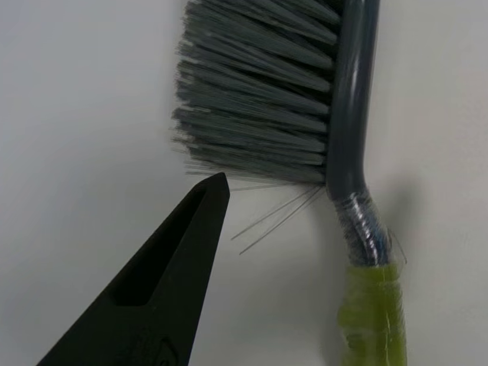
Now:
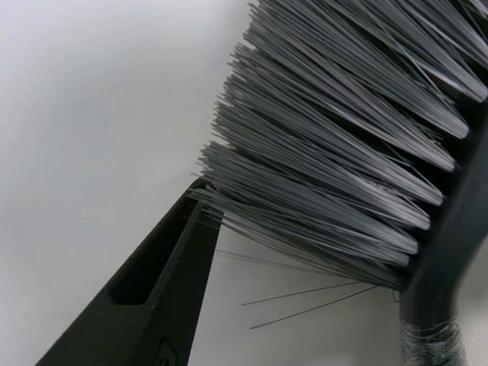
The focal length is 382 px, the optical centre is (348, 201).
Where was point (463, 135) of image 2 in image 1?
[328, 67]
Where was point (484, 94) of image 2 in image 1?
[334, 38]
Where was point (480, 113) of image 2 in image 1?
[335, 51]
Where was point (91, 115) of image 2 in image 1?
[98, 128]
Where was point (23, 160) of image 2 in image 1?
[56, 171]
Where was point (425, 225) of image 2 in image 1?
[323, 128]
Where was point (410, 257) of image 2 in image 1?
[321, 154]
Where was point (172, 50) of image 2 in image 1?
[145, 70]
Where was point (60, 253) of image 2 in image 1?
[93, 231]
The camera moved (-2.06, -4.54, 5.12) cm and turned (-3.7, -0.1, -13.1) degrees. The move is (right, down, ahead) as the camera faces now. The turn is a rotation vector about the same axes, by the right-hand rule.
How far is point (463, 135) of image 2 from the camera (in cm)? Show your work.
Match in image 1: (328, 67)
Lens distortion: small
Without the rotation = (328, 67) rotated by (3.7, 0.1, 13.1) degrees = (363, 38)
Parallax in x = 363 − 463 = -100 px
Pixels from centre = 363 − 348 = 15 px
Depth = (focal length × move right − pixels from centre × move ahead) / parallax = (382 × (-2.06) − 15 × 5.12) / (-100) = (-786.92 − 76.8) / (-100) = -863.72 / (-100) = 8.6 cm
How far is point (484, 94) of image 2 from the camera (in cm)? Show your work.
Match in image 1: (334, 38)
Lens distortion: small
Without the rotation = (334, 38) rotated by (3.7, 0.1, 13.1) degrees = (376, 9)
Parallax in x = 376 − 484 = -108 px
Pixels from centre = 376 − 348 = 28 px
Depth = (focal length × move right − pixels from centre × move ahead) / parallax = (382 × (-2.06) − 28 × 5.12) / (-108) = (-786.92 − 143.36) / (-108) = -930.28 / (-108) = 8.6 cm
